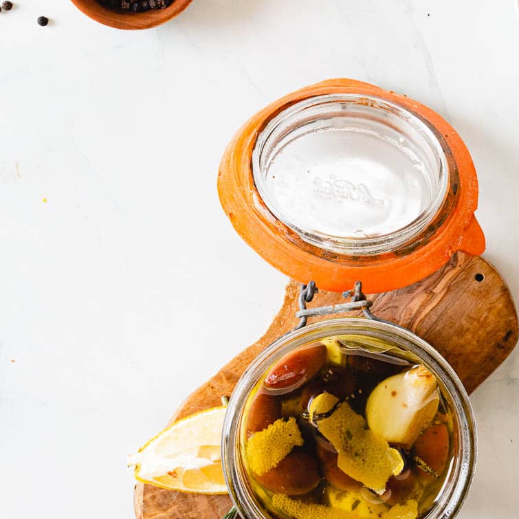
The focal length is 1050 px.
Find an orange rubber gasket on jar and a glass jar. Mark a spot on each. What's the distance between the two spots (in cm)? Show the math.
Orange rubber gasket on jar: at (334, 264), depth ~ 39.3 cm
Glass jar: at (340, 240), depth ~ 38.4 cm
Difference in the image plane ~ 1.0 cm
Depth difference = 39.3 - 38.4 = 0.9 cm
Distance = sqrt(difference in the image plane**2 + depth difference**2) = sqrt(1.0**2 + 0.9**2) = 1.3 cm
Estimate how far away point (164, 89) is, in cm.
44.7
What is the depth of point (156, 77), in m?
0.447
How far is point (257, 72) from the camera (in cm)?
44.7
